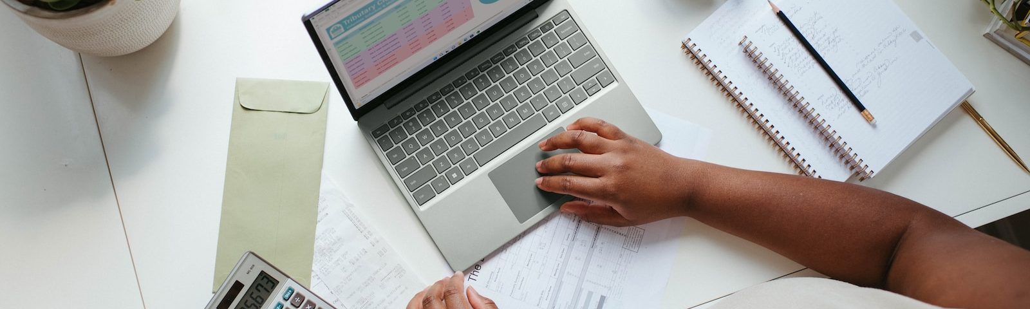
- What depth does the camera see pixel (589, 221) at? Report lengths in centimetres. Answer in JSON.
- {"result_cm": 86.3}
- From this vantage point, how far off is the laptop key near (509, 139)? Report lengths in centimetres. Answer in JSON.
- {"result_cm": 85.6}
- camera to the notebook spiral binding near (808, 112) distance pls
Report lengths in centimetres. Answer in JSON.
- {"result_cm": 88.2}
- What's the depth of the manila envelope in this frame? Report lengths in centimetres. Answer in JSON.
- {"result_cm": 83.4}
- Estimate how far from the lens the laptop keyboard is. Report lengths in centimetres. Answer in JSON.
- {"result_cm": 86.0}
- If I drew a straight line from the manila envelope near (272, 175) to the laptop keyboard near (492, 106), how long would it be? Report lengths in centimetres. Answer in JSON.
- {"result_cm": 25.9}
